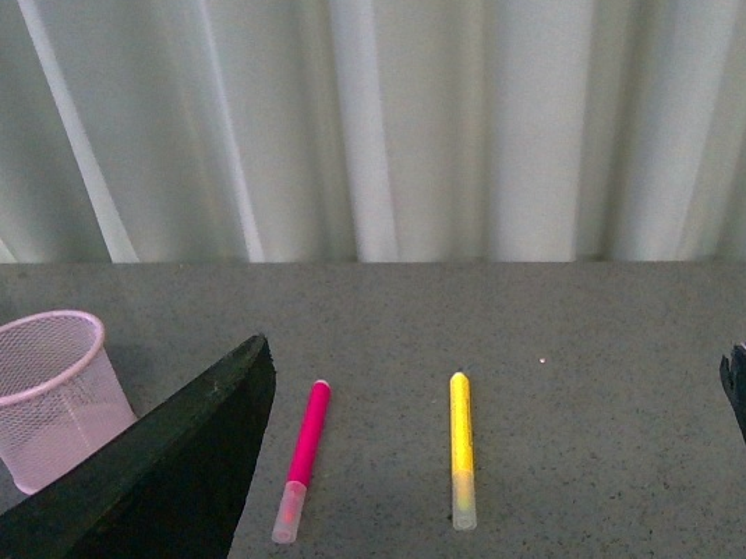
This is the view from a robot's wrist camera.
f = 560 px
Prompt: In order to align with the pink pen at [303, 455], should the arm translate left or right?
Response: Left, that's it.

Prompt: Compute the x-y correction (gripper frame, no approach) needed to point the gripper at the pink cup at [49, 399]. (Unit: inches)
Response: It's 10.0 in left and 7.5 in down in the gripper's frame.

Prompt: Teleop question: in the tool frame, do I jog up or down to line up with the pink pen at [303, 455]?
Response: For pointing at the pink pen at [303, 455], the required vertical shift in the end effector's frame is down.

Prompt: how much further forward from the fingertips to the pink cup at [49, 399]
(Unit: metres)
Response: 0.164 m from the fingertips.

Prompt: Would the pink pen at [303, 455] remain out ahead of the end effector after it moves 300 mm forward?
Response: nope

